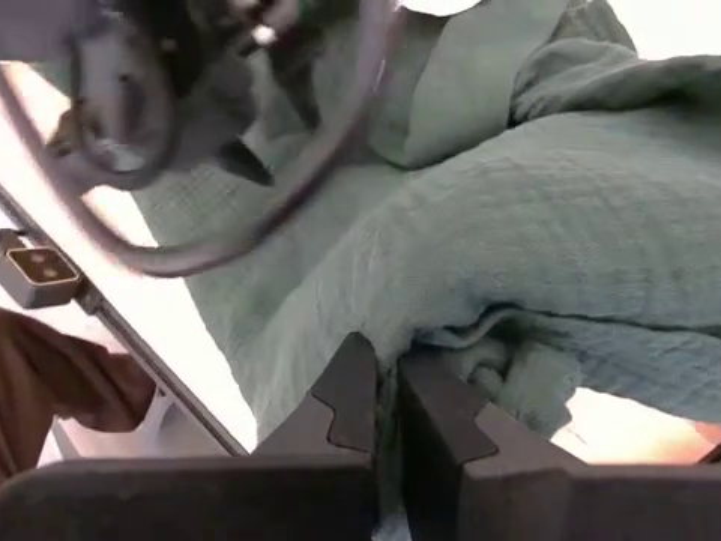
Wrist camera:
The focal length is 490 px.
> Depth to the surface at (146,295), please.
15.3 inches from the camera.
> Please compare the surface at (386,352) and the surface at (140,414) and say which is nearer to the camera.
The surface at (386,352) is closer.
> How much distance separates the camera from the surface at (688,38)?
Somewhere near 10.6 inches.
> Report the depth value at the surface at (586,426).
The depth is 11.7 inches.
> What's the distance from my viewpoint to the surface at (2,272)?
Estimated at 14.4 inches.
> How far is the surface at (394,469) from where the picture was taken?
That's 3.5 inches.
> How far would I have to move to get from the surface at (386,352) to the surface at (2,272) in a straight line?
Around 15.6 inches.
